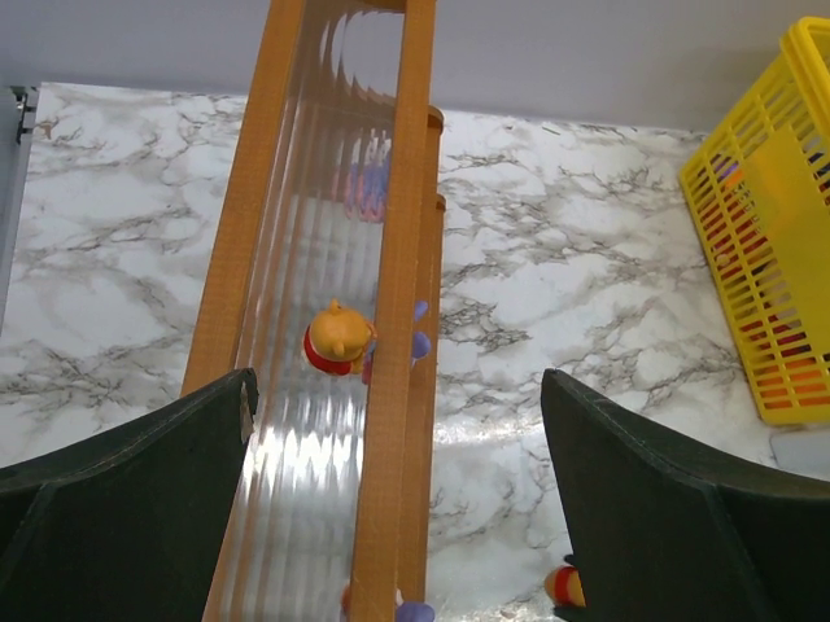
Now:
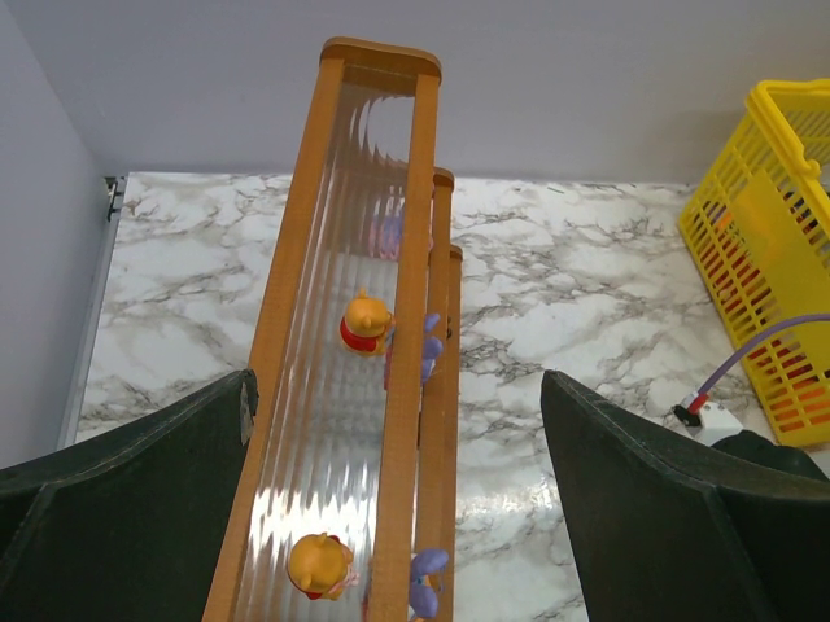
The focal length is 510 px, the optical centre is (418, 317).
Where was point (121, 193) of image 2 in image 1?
[32, 109]
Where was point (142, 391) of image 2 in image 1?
[68, 359]
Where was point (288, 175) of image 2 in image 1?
[243, 99]
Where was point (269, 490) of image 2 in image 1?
hidden
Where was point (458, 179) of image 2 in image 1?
[445, 114]
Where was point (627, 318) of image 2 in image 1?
[619, 281]
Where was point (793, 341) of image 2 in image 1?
[793, 318]
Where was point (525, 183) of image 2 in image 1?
[518, 120]
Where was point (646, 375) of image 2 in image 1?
[635, 345]
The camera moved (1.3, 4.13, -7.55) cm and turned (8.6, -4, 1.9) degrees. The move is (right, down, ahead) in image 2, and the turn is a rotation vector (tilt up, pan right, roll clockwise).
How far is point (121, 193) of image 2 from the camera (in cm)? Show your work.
Same point in image 1: (32, 109)
Lens distortion: small
With the camera's turn undone = (32, 109) rotated by (-8.6, 4, -1.9) degrees = (96, 212)
Disparity in x = 96 - 121 = -25 px
Pixels from centre = 96 - 418 = -322 px
Depth = (focal length · move right - pixels from centre · move ahead) / disparity = (510 · 1.3 - (-322) · (-7.55)) / (-25) = (663 - 2431.1) / (-25) = -1768.1 / (-25) = 70.7 cm
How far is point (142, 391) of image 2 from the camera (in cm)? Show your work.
Same point in image 1: (68, 359)
Lens distortion: small
With the camera's turn undone = (68, 359) rotated by (-8.6, 4, -1.9) degrees = (113, 445)
Disparity in y = 445 - 391 = 54 px
Pixels from centre = 445 - 317 = 128 px
Depth = (focal length · move down - pixels from centre · move ahead) / disparity = (510 · 4.13 - 128 · (-7.55)) / 54 = (2106.3 - (-966.4)) / 54 = 3072.7 / 54 = 56.9 cm
